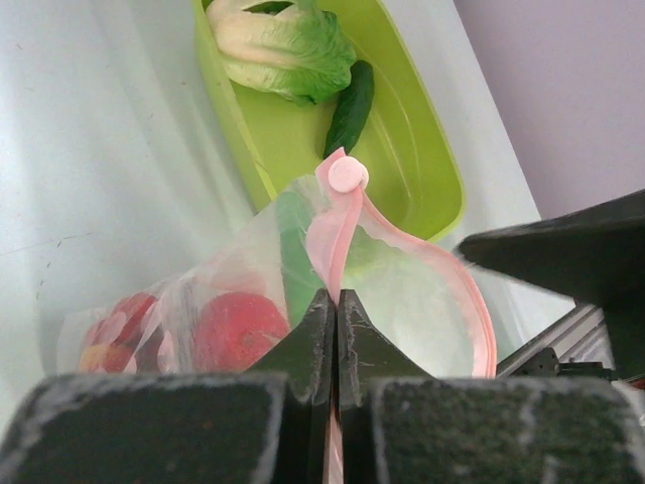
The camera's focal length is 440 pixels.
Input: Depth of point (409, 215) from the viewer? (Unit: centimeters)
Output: Depth: 58.3 centimeters.
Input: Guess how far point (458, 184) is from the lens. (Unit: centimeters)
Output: 55.2 centimeters or so.
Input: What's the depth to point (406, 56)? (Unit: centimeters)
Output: About 56.6 centimeters.
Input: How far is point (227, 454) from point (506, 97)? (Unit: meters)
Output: Around 0.951 meters.
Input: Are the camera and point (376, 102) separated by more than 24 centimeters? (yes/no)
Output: yes
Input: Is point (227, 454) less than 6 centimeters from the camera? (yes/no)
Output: yes
